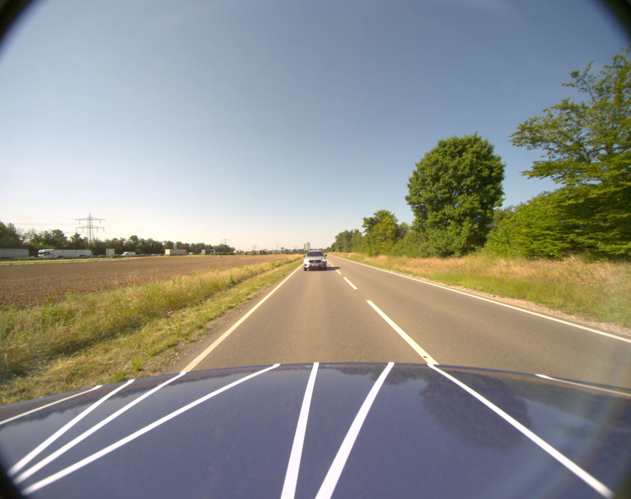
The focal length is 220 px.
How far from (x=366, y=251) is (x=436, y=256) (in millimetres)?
28475

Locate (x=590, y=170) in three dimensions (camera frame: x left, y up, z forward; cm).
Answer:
(-868, 256, 702)

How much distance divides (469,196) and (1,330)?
19779mm

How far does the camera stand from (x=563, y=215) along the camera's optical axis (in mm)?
8726

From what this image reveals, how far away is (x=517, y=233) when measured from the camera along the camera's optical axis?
35.9 ft

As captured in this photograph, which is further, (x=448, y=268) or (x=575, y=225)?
(x=448, y=268)

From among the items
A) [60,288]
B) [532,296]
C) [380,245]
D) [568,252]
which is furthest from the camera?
[380,245]

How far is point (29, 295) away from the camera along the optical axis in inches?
407

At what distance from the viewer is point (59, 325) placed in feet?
15.8

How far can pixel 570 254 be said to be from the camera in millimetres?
9463

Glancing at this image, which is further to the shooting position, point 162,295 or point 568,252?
point 568,252

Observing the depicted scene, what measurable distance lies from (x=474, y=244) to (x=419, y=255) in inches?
212

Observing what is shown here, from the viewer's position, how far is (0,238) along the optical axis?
79.0m

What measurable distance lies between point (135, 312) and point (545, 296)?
10.9 meters

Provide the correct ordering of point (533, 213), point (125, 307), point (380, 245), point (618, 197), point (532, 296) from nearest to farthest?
point (125, 307)
point (532, 296)
point (618, 197)
point (533, 213)
point (380, 245)

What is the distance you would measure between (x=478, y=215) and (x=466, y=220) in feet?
2.22

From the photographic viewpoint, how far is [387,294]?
8188 millimetres

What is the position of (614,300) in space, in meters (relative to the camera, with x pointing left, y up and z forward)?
(-7.99, -1.29, 5.95)

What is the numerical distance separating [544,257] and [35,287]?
2720 cm

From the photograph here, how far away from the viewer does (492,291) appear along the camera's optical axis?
7761 mm

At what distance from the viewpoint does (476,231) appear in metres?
13.7

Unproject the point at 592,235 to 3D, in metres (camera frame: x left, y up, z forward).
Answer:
(-9.81, 0.61, 7.88)

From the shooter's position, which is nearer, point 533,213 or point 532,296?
point 532,296
